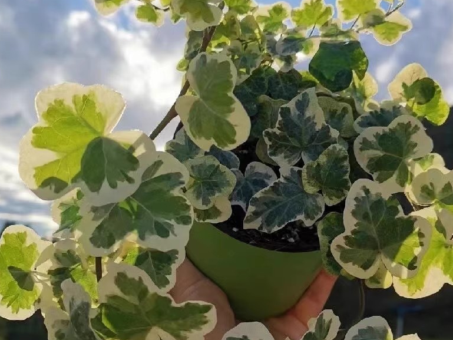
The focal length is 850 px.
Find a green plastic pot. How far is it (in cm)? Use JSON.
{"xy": [252, 272], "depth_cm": 62.8}
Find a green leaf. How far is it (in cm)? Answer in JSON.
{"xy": [65, 135], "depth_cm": 46.5}
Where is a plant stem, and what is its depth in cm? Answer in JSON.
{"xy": [183, 89], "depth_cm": 57.7}
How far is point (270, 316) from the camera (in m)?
0.672
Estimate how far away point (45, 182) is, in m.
0.463
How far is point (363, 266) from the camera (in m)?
0.538
